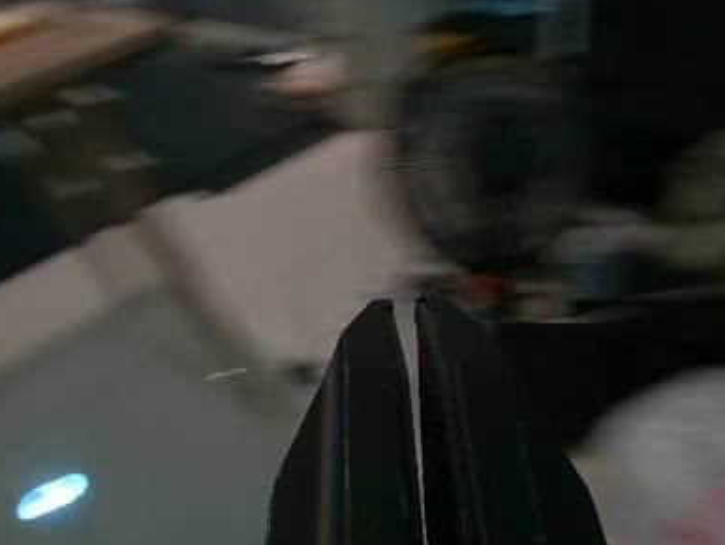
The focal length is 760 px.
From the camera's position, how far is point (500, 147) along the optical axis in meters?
1.008

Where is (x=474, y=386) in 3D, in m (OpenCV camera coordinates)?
(0.012, 0.012, 0.086)

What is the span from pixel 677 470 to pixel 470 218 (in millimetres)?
399

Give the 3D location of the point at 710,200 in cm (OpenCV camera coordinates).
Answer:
(41.3, -8.7, 93.6)

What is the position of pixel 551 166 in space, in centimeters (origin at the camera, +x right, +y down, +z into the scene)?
(24.2, -13.8, 100.0)

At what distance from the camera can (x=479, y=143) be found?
101.3 centimetres

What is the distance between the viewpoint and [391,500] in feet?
0.246

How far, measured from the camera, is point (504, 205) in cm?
103.9

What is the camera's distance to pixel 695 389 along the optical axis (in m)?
0.899

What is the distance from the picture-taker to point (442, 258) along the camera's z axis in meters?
1.093

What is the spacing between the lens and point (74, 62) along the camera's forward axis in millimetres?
879

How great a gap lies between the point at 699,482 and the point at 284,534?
0.853 meters

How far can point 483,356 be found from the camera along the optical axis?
9.0cm

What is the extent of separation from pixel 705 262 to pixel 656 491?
257 mm

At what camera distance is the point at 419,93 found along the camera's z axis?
100.7 centimetres

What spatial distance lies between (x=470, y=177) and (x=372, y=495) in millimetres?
985
